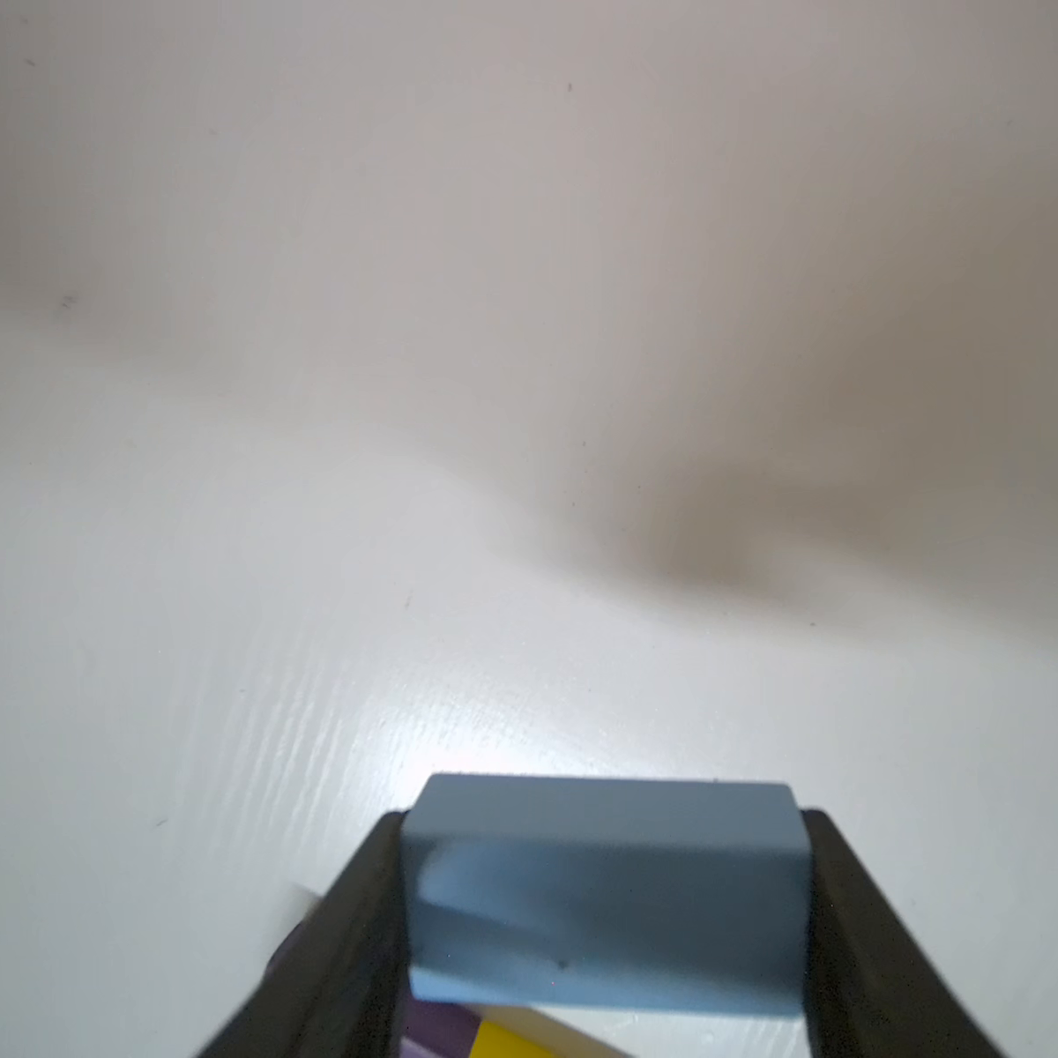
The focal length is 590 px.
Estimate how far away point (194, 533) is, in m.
0.162
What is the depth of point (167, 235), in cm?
15.5
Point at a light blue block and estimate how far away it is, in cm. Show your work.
Pixel: (587, 890)
Opposite edges: (407, 888), (810, 900)
Apparent size = √((810 − 407)² + (900 − 888)²) = 403 px
True size ≈ 5.6 cm
Distance = focal length × true size / apparent size = 590 × 5.6 / 403 = 8.2 cm
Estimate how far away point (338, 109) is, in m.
0.147
